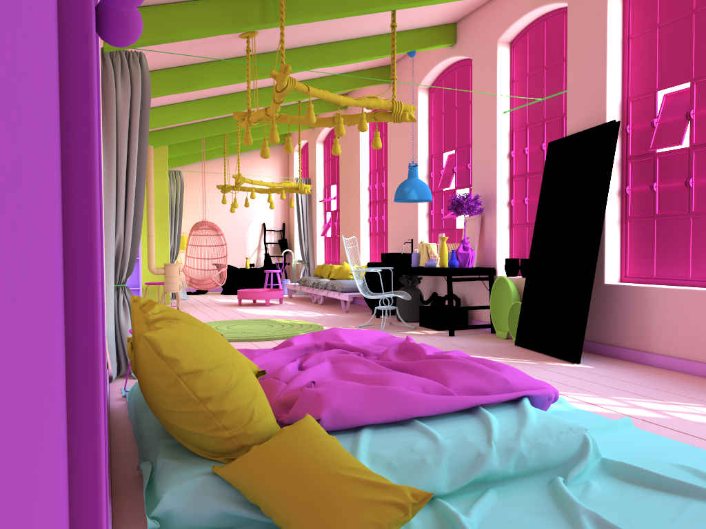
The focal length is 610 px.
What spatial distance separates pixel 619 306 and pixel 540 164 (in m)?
2.08

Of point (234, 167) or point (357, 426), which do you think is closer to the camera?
point (357, 426)

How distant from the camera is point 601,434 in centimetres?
343

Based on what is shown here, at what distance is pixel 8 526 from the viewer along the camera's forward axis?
175mm

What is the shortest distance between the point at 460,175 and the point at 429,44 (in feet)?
5.97

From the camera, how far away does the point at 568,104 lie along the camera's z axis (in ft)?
20.8

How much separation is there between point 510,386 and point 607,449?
0.58 metres

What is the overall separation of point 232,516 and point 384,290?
7.31m

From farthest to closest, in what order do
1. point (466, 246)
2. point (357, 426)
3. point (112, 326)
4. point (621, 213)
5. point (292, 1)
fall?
point (466, 246) > point (621, 213) > point (292, 1) > point (112, 326) > point (357, 426)

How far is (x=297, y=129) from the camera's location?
1380cm

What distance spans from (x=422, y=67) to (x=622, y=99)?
392 cm

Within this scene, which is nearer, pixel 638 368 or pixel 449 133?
pixel 638 368

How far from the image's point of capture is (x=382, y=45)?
26.0 feet

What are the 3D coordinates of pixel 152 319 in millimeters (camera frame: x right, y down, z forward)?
(-837, 199, 2547)

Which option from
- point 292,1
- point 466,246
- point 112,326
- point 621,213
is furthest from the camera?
point 466,246

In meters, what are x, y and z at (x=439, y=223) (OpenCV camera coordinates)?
(1.31, -0.73, 9.26)

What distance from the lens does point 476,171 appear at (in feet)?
26.0

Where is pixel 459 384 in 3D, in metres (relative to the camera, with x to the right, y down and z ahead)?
(0.54, 0.58, 3.11)

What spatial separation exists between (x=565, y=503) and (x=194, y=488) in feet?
4.77

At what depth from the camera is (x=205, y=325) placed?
2681 millimetres

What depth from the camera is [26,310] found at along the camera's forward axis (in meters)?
0.22

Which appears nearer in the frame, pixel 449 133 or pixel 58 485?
pixel 58 485

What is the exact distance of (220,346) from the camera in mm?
2492
